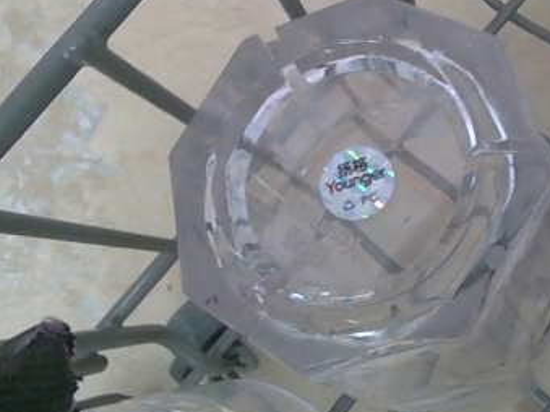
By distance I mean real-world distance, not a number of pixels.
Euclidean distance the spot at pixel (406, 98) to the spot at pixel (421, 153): 1.0 centimetres.
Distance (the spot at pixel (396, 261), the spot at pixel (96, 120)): 20.1 centimetres.
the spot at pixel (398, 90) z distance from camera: 10.5 centimetres.
